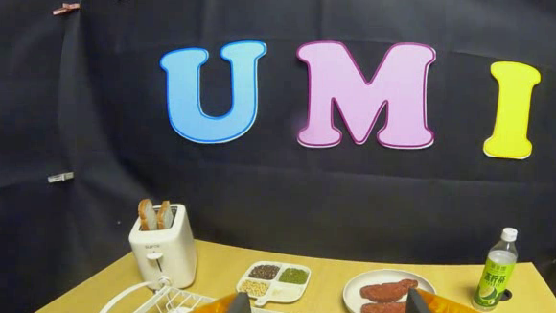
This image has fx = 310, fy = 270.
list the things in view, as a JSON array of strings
["toaster", "bread slices", "white wire rack", "divided dish", "plate", "reddish-brown food pieces", "bottle", "table", "black backdrop", "blue letter U", "pink letter M", "yellow letter I", "gripper fingers"]
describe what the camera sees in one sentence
A wooden table with kitchen items and food on it stands in front of a black cloth backdrop with large colourful letters on it.
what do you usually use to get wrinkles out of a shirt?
an iron
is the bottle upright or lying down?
upright
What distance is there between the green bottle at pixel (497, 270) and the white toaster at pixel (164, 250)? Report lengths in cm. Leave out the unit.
68.3
